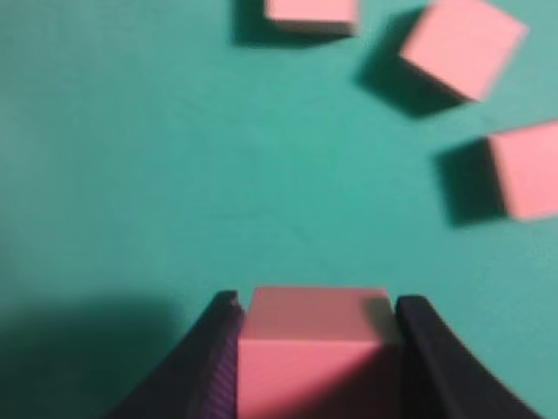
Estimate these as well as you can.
### Using depth, how far is the surface at (353, 143) from the surface at (173, 413)? Report lengths in inches. Spell it out.
Seven inches

### Work out how far the surface at (435, 208) is from the camera's viewpoint. Report lengths in inches. Spell it out.
Nine inches

### Please determine how far apart the surface at (195, 16) and the surface at (435, 208) are. Report lengths in inches. Spell it out.
Five inches

### Tell me how far into the scene the surface at (484, 297) sits, measured from the camera. Report lengths in inches. Spell it out.
Nine inches

